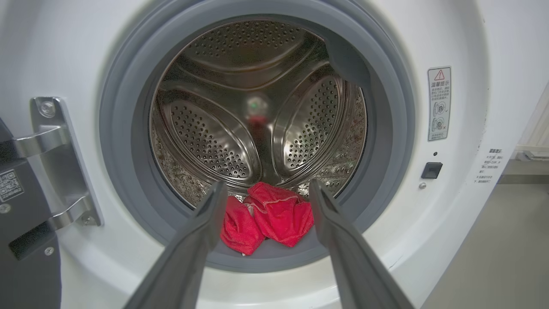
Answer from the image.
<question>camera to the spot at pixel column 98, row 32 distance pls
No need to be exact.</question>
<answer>About 156 mm.</answer>
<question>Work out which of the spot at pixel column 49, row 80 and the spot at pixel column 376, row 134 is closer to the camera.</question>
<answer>The spot at pixel column 49, row 80.</answer>
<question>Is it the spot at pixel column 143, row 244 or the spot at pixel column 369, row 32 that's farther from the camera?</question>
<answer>The spot at pixel column 143, row 244.</answer>
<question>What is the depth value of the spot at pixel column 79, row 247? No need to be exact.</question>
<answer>About 226 mm.</answer>
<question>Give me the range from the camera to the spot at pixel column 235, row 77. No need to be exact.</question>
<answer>About 490 mm.</answer>
